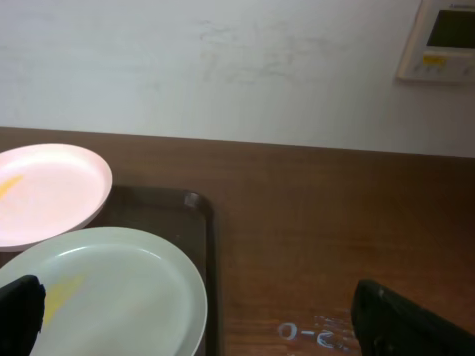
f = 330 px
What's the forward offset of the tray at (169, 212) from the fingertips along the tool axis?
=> around 28 centimetres
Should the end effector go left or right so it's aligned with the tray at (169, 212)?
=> left
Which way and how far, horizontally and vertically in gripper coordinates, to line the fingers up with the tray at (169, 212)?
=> 4 centimetres to the left, then 14 centimetres down
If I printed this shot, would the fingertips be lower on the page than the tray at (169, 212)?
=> yes
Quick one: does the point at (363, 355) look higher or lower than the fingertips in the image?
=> lower
